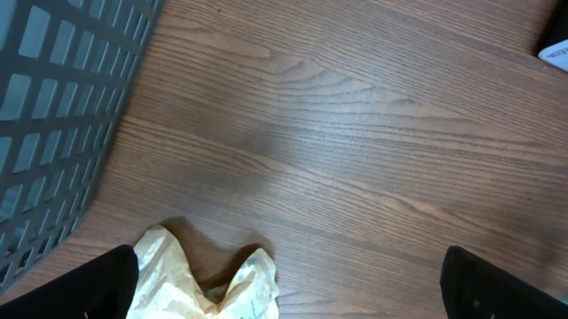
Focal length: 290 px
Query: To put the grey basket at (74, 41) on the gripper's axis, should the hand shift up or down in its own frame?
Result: up
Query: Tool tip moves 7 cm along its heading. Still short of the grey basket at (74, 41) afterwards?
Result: yes
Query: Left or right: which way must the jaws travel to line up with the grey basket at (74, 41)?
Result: left
